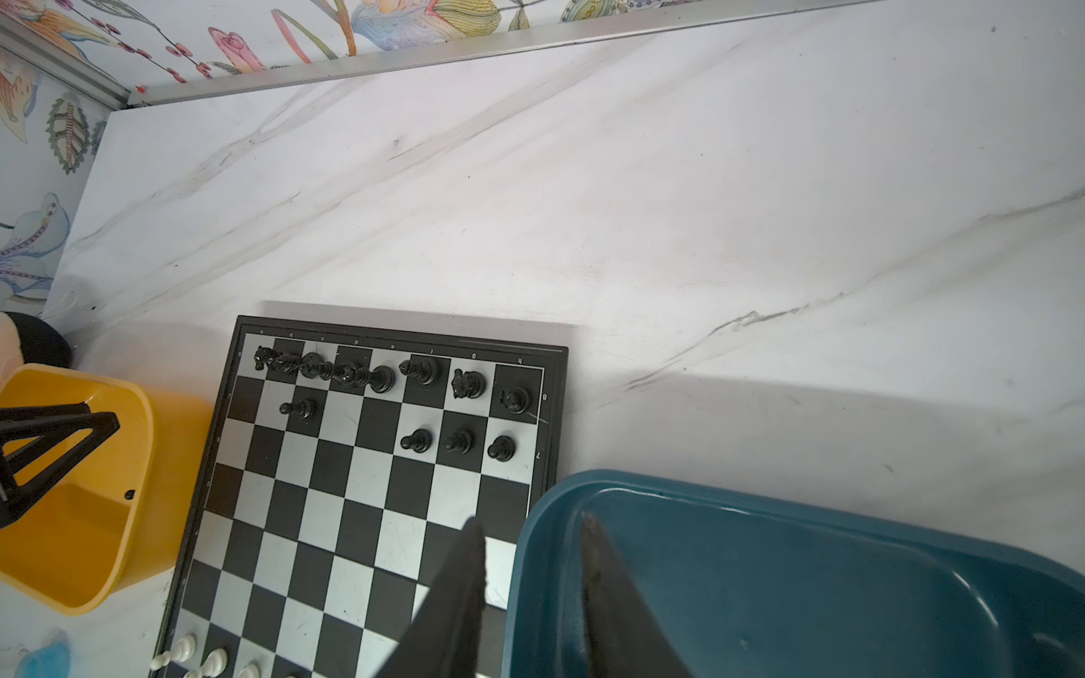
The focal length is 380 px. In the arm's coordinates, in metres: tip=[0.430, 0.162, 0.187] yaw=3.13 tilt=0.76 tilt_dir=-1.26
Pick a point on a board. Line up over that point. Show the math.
Board: pixel (325, 516)
Where the gripper would land: (586, 478)
Offset right in the picture ≈ -0.206 m
Offset up in the picture ≈ -0.036 m
Picture right, in the arm's axes = (cos(yaw), sin(yaw)) = (cos(3.13), sin(3.13)) = (-1.000, 0.012)
Picture up, in the arm's axes = (-sin(yaw), cos(yaw)) = (-0.012, -1.000)
Move = offset right × picture right + offset up × picture up = -0.206 × (-1.000, 0.012) + (-0.036) × (-0.012, -1.000) = (0.206, 0.034) m
New position = tip + move = (0.430, 0.162) + (0.206, 0.034) = (0.636, 0.196) m
Distance to move = √(0.206² + 0.034²) = 0.209 m
Already lined up (within 0.02 m)? 0.209 ≥ 0.02, so no
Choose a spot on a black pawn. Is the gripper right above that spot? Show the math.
Black pawn: pixel (503, 448)
Where the gripper would land: (586, 478)
Offset right in the picture ≈ -0.057 m
Offset up in the picture ≈ 0.011 m
Picture right, in the arm's axes = (cos(yaw), sin(yaw)) = (cos(3.13), sin(3.13)) = (-1.000, 0.012)
Picture up, in the arm's axes = (-sin(yaw), cos(yaw)) = (-0.012, -1.000)
Move = offset right × picture right + offset up × picture up = -0.057 × (-1.000, 0.012) + 0.011 × (-0.012, -1.000) = (0.057, -0.012) m
New position = tip + move = (0.430, 0.162) + (0.057, -0.012) = (0.487, 0.150) m
Distance to move = √(0.057² + (-0.012)²) = 0.058 m
Lined up (within 0.02 m)? 0.058 ≥ 0.02, so no
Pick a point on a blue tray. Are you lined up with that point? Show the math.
Blue tray: pixel (781, 589)
Where the gripper would land: (586, 478)
Offset right in the picture ≈ 0.098 m
Offset up in the picture ≈ -0.060 m
Picture right, in the arm's axes = (cos(yaw), sin(yaw)) = (cos(3.13), sin(3.13)) = (-1.000, 0.012)
Picture up, in the arm's axes = (-sin(yaw), cos(yaw)) = (-0.012, -1.000)
Move = offset right × picture right + offset up × picture up = 0.098 × (-1.000, 0.012) + (-0.060) × (-0.012, -1.000) = (-0.097, 0.061) m
New position = tip + move = (0.430, 0.162) + (-0.097, 0.061) = (0.333, 0.223) m
Distance to move = √((-0.097)² + 0.061²) = 0.115 m
Lined up (within 0.02 m)? 0.115 ≥ 0.02, so no
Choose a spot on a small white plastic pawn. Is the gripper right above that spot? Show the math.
Small white plastic pawn: pixel (182, 651)
Where the gripper would land: (586, 478)
Offset right in the picture ≈ -0.324 m
Offset up in the picture ≈ -0.133 m
Picture right, in the arm's axes = (cos(yaw), sin(yaw)) = (cos(3.13), sin(3.13)) = (-1.000, 0.012)
Picture up, in the arm's axes = (-sin(yaw), cos(yaw)) = (-0.012, -1.000)
Move = offset right × picture right + offset up × picture up = -0.324 × (-1.000, 0.012) + (-0.133) × (-0.012, -1.000) = (0.326, 0.129) m
New position = tip + move = (0.430, 0.162) + (0.326, 0.129) = (0.756, 0.291) m
Distance to move = √(0.326² + 0.129²) = 0.351 m
Lined up (within 0.02 m)? 0.351 ≥ 0.02, so no
